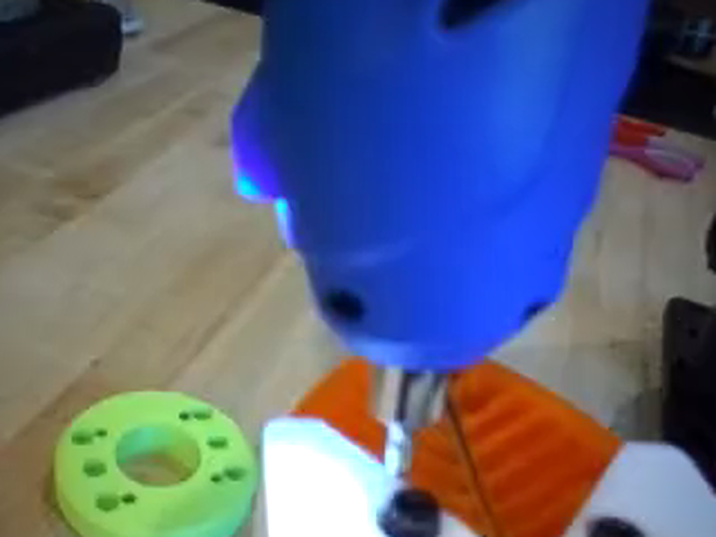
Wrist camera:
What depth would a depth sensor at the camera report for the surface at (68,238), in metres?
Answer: about 0.51 m
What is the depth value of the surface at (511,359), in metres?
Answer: about 0.50 m
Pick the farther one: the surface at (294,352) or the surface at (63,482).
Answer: the surface at (294,352)
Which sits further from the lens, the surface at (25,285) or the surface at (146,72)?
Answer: the surface at (146,72)
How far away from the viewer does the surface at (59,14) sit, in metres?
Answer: about 0.69 m
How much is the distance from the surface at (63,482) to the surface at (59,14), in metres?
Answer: about 0.50 m
